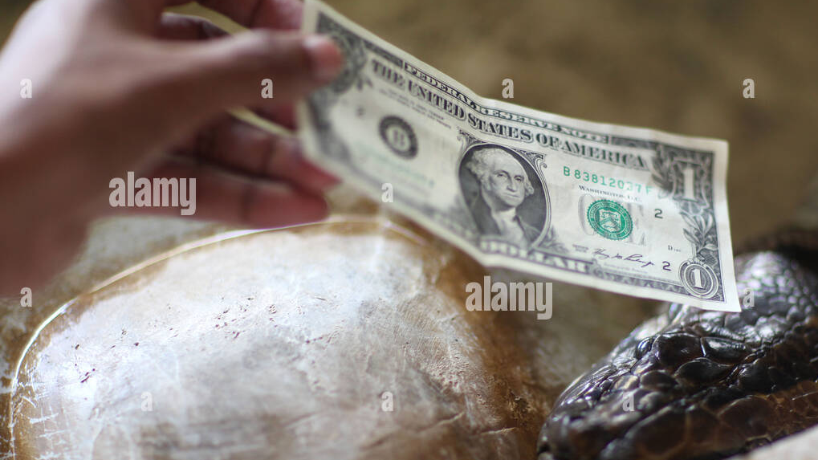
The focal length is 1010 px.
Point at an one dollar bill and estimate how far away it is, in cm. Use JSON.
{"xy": [523, 175], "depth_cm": 35.4}
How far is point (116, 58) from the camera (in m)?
0.265
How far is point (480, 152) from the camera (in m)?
0.345
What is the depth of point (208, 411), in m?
0.327
